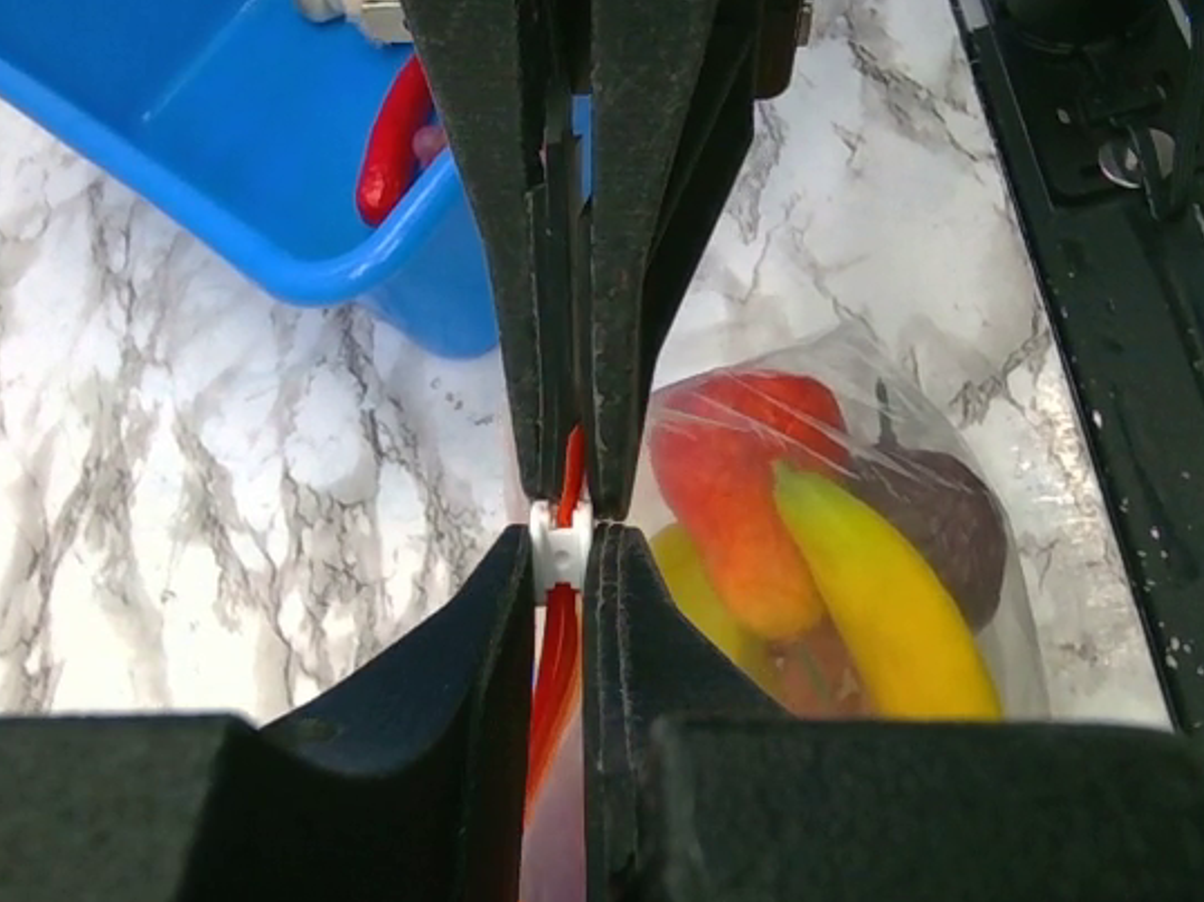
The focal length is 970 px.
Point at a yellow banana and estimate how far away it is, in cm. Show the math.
Location: (878, 596)
Edge pixels: (833, 618), (935, 571)
Apparent size = √((935 - 833)² + (618 - 571)²) = 112 px
Real size ≈ 3.0 cm
Depth = focal length × real size / apparent size = 970 × 3.0 / 112 = 26.0 cm
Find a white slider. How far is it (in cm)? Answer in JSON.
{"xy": [558, 542], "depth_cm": 13.9}
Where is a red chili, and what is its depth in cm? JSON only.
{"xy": [392, 137], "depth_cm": 50.4}
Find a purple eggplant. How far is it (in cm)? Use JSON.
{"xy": [952, 520], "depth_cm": 28.2}
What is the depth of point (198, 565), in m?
0.467
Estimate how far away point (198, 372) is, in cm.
51.8
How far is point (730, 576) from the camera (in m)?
0.262
